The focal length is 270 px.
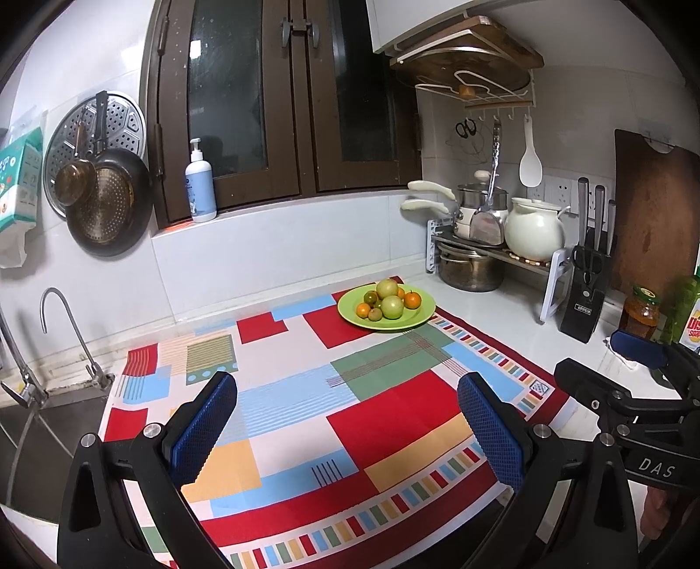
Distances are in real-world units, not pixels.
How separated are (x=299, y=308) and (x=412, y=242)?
15.17 inches

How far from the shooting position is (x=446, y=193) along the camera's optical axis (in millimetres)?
629

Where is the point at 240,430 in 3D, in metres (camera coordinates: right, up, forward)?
(-0.149, -0.188, 0.325)

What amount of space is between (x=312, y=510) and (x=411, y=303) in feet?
1.520

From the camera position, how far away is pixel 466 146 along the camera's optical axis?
64.2 centimetres

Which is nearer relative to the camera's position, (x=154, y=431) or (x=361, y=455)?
(x=154, y=431)

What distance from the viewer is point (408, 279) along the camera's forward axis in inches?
30.37

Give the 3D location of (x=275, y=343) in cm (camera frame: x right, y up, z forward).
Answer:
(-14.3, -9.3, 52.4)

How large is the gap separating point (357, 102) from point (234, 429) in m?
0.802

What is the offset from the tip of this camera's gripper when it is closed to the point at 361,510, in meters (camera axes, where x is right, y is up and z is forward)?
(0.016, -0.191, 0.088)

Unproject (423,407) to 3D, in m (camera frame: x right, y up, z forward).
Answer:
(0.109, -0.156, 0.348)

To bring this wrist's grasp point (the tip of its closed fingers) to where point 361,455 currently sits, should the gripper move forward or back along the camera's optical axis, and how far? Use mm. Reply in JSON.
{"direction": "forward", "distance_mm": 157}

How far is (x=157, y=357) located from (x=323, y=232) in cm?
48.7

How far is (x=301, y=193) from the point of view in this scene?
63.9 centimetres

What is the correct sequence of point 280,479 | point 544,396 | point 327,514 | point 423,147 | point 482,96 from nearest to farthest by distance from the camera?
1. point 327,514
2. point 280,479
3. point 544,396
4. point 482,96
5. point 423,147

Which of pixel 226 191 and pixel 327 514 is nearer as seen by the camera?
pixel 327 514

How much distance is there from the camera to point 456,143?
0.660 metres

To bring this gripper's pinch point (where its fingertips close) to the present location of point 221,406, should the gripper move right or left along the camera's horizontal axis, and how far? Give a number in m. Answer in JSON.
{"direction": "left", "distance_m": 0.050}

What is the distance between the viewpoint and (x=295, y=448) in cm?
30.1

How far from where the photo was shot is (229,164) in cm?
53.8

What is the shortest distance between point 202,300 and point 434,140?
771 mm

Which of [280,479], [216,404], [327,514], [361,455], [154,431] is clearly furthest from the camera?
[361,455]

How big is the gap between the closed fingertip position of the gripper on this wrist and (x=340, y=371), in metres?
0.319

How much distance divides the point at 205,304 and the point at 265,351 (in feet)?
0.655

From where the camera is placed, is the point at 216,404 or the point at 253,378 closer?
the point at 216,404

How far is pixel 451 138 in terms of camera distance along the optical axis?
0.659 m

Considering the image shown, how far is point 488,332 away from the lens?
1.627 feet
